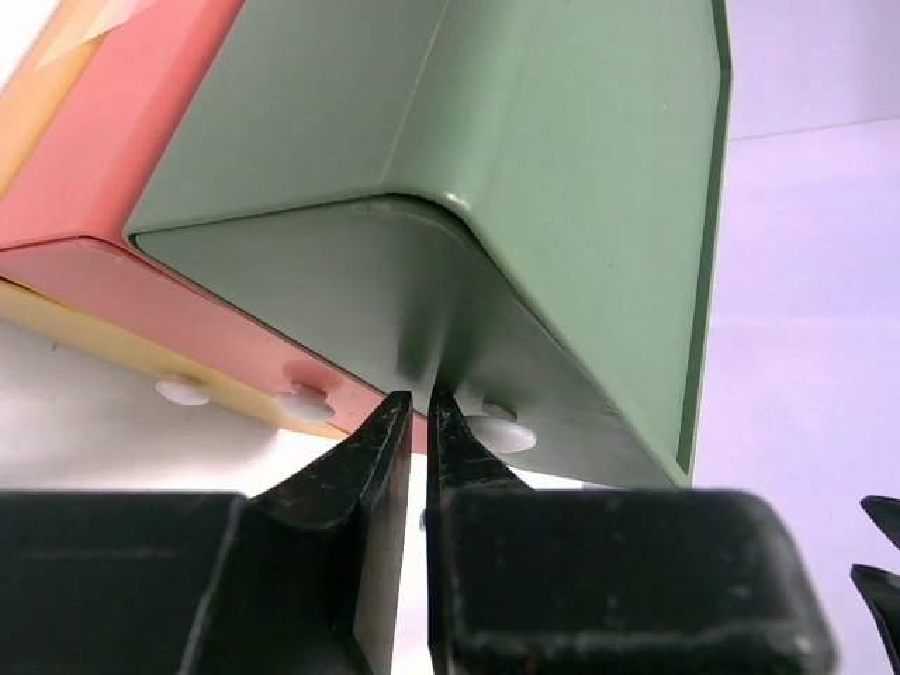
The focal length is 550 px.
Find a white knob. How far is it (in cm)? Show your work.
Pixel: (304, 404)
Edge pixels: (279, 394), (334, 414)
Size in the image = √((334 − 279)² + (414 − 394)²) = 59 px
Actual size ≈ 2.0 cm
Distance from the camera = focal length × actual size ÷ size in the image = 550 × 2.0 ÷ 59 = 18.6 cm
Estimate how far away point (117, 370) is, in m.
0.246
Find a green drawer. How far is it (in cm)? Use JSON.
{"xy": [460, 193], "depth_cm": 7.0}
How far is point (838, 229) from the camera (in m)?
0.684
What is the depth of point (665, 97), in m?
0.162
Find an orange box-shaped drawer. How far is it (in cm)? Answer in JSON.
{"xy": [71, 200], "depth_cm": 11.5}
